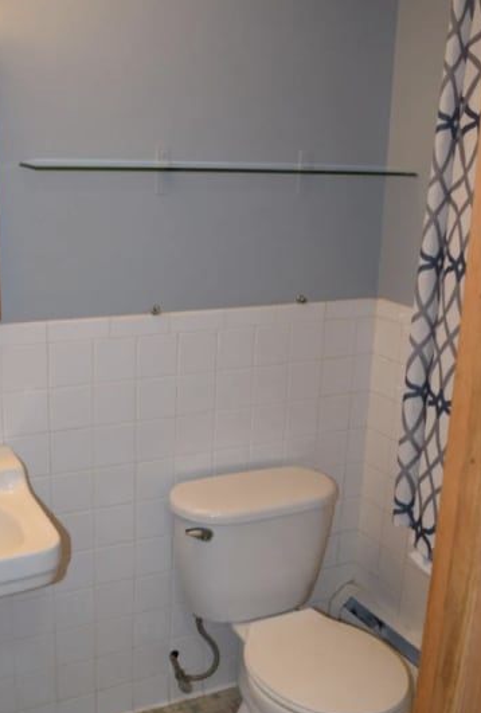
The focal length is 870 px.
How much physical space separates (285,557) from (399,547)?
0.40 metres

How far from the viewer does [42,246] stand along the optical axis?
2.08 meters

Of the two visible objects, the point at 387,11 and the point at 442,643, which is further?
the point at 387,11

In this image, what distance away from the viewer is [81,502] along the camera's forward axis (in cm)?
227

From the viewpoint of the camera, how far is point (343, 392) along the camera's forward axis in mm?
2588

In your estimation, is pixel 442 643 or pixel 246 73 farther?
pixel 246 73

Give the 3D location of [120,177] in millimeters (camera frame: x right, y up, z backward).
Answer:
(-297, 440, -2135)

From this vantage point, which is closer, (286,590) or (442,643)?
(442,643)

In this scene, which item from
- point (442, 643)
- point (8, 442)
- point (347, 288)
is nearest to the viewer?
point (442, 643)

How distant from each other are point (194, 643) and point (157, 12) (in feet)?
5.72

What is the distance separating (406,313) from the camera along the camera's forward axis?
247cm

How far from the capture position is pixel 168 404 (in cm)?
232

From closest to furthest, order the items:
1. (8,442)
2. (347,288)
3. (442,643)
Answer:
1. (442,643)
2. (8,442)
3. (347,288)

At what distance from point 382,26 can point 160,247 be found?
87 centimetres

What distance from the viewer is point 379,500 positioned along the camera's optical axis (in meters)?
2.64

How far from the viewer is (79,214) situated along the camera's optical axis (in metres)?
2.10

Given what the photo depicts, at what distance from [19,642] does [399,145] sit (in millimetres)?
1709

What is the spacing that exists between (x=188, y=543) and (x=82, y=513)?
29cm

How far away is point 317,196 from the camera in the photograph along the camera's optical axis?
7.93 ft

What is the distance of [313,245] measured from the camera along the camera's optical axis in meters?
2.45

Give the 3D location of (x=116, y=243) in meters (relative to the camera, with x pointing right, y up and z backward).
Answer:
(-0.31, 0.28, -2.17)

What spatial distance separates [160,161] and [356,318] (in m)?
0.76

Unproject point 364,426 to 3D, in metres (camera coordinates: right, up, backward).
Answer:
(0.38, -0.21, -2.66)
